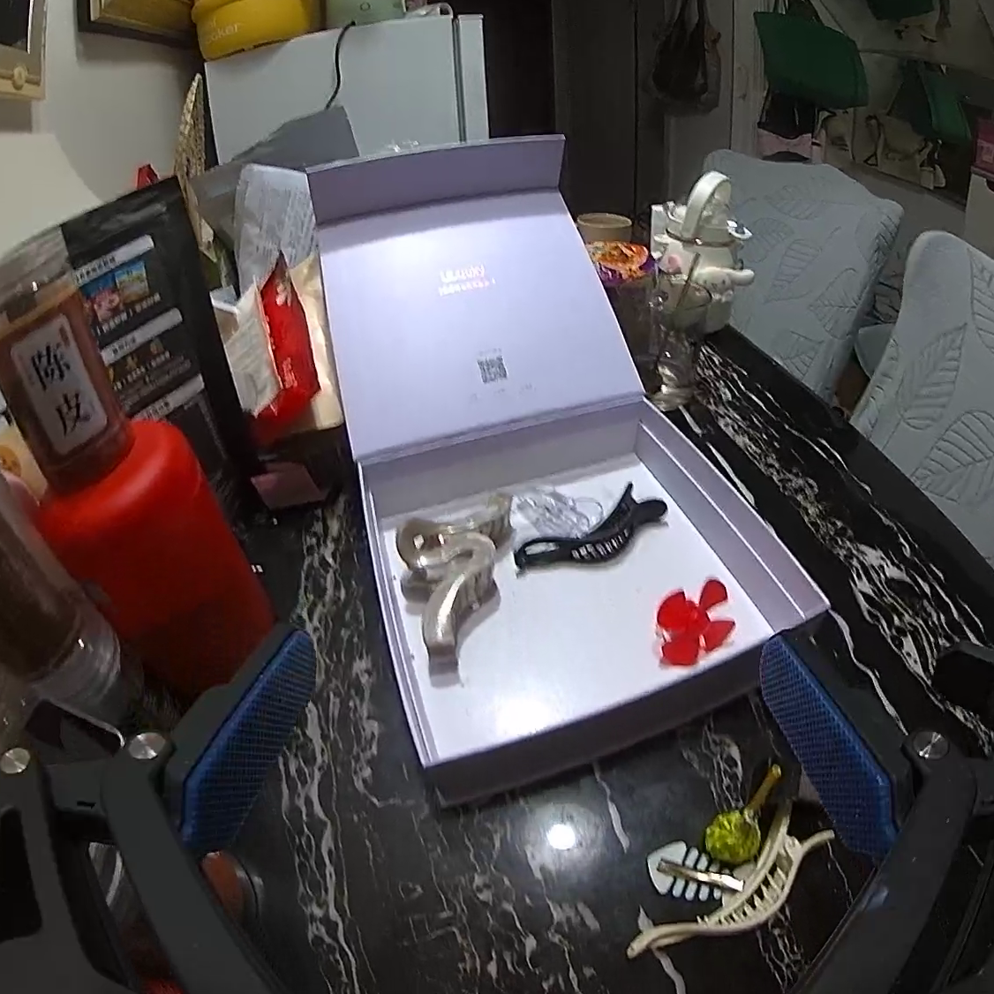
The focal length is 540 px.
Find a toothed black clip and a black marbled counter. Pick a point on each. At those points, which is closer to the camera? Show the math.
Toothed black clip: pixel (590, 541), depth ~ 34.9 cm
Black marbled counter: pixel (378, 846), depth ~ 21.6 cm
Compare the depths: 21.6 < 34.9
Closer: black marbled counter
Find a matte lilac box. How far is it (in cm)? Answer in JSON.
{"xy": [713, 493], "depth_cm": 34.8}
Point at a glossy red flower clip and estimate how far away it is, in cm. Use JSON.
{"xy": [696, 612], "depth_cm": 29.0}
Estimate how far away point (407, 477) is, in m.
0.377
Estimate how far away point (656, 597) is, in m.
0.333
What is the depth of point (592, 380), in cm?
40.5
